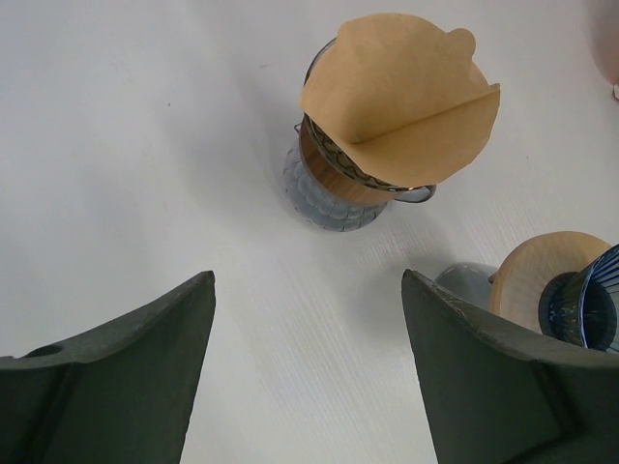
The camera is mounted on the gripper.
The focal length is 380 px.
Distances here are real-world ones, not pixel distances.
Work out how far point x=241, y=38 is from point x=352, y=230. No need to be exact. 0.24 m.
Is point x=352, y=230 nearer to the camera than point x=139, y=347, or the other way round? Point x=139, y=347.
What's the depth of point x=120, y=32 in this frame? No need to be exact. 0.38 m.
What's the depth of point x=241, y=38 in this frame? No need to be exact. 0.40 m.
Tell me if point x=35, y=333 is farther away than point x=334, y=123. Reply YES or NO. YES.
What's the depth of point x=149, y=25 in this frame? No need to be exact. 0.38 m.
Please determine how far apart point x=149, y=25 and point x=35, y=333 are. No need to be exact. 0.32 m.
